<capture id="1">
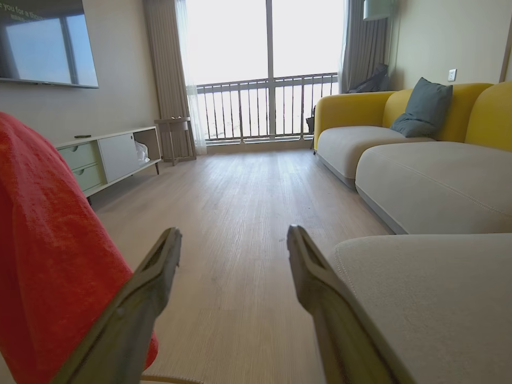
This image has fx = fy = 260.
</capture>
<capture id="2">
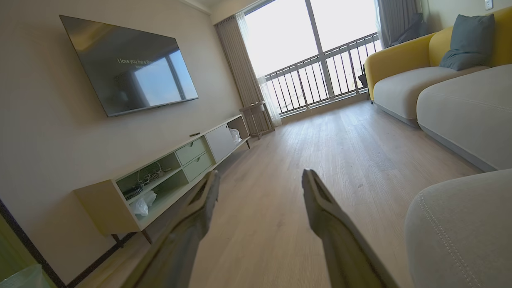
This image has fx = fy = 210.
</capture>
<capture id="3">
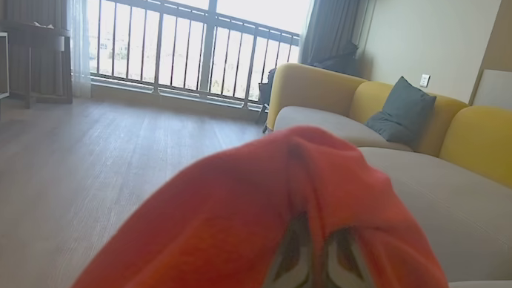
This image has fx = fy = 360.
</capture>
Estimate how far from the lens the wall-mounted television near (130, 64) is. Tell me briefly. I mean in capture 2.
It's about 1.83 meters away.
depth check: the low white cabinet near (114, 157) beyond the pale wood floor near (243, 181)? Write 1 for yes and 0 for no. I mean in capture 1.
0
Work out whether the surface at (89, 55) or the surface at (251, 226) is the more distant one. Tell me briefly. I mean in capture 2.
The surface at (89, 55), I'd say.
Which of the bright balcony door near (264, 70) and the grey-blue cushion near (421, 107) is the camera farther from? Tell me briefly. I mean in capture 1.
The bright balcony door, it's more distant.
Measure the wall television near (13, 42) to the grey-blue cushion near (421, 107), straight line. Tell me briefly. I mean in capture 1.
About 2.57 meters.
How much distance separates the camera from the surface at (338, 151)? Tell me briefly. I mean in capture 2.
1.71 meters, roughly.
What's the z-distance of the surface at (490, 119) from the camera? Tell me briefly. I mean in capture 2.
0.71 meters from the camera.
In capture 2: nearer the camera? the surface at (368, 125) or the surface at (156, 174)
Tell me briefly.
Should be the surface at (156, 174).
